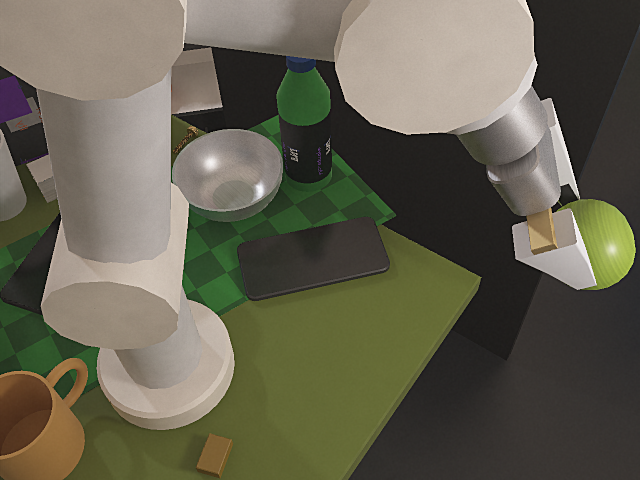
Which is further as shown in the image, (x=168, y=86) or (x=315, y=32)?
(x=168, y=86)

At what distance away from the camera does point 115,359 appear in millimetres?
662

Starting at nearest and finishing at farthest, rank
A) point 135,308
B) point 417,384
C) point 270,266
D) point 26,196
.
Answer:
point 135,308, point 270,266, point 26,196, point 417,384

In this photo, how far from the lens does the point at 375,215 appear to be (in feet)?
2.630

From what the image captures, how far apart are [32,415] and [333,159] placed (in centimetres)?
43.9

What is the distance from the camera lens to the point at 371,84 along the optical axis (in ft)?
1.156

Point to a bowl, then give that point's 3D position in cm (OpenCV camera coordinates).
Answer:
[228, 174], at (-11.0, -7.9, 84.0)

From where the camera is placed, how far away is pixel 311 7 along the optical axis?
1.088 ft

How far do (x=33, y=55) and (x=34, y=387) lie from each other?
1.298 ft

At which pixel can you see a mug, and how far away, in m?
[31, 418], 0.662 m

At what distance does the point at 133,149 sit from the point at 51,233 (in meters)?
0.438

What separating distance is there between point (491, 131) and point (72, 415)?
1.483 feet

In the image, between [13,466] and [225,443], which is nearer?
[13,466]

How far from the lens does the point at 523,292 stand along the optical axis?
1.259m

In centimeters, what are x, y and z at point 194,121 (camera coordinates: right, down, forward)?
(-29.2, -27.6, 162.1)

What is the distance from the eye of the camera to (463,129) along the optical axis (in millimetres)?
402

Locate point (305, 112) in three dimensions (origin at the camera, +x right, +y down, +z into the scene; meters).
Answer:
(-0.015, -0.133, 0.726)

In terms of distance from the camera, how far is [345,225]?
0.784m

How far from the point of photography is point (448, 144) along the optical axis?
3.652 ft
